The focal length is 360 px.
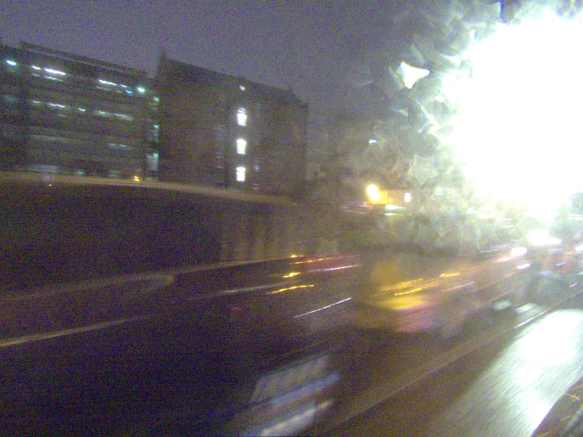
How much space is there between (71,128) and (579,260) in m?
43.9

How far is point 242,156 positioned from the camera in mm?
51021

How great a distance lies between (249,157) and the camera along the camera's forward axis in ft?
169

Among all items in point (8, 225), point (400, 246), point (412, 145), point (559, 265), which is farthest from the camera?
point (412, 145)

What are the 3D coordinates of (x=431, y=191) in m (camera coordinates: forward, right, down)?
(62.78, 24.24, -4.47)

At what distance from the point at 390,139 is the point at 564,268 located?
8807 mm

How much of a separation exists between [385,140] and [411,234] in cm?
870

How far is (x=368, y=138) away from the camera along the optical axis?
40.8 ft

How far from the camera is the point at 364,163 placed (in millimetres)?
15132

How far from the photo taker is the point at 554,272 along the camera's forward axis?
25.7 feet

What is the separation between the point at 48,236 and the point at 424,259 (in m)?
4.14

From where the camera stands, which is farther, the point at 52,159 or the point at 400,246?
the point at 52,159

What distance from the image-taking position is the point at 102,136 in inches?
1604

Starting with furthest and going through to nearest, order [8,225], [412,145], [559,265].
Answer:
1. [412,145]
2. [559,265]
3. [8,225]

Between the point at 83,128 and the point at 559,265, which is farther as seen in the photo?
the point at 83,128

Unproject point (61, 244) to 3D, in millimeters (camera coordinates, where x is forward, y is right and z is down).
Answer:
(1546, -990, 109)

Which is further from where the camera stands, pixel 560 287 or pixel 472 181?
pixel 472 181

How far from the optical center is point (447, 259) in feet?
15.0

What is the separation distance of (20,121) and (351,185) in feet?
122

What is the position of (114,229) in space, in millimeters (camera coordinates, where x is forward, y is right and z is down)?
(1719, -847, 51)

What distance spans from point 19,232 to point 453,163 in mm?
68200

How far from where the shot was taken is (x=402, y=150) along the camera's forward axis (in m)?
13.1

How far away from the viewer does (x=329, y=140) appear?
549 inches
